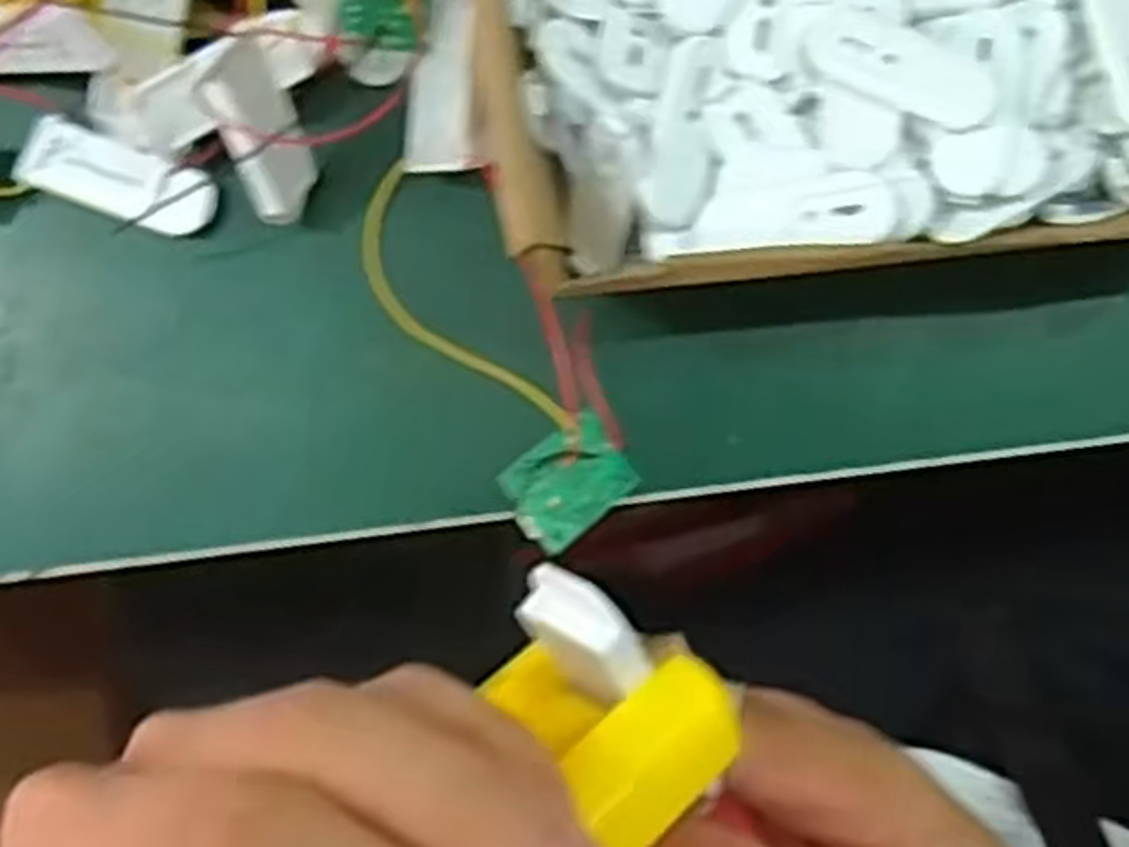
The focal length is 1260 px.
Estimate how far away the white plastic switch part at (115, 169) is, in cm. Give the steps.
Endpoints: (23, 146), (216, 216)
Real size ≈ 5.9 cm
Size in the image = √((216 - 23)² + (216 - 146)²) = 205 px
Depth = focal length × real size / size in the image = 1260 × 5.9 / 205 = 36.3 cm
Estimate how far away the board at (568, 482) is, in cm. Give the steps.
Endpoints: (516, 524), (619, 444)
Real size ≈ 3.6 cm
Size in the image = √((619 - 516)² + (524 - 444)²) = 130 px
Depth = focal length × real size / size in the image = 1260 × 3.6 / 130 = 34.9 cm
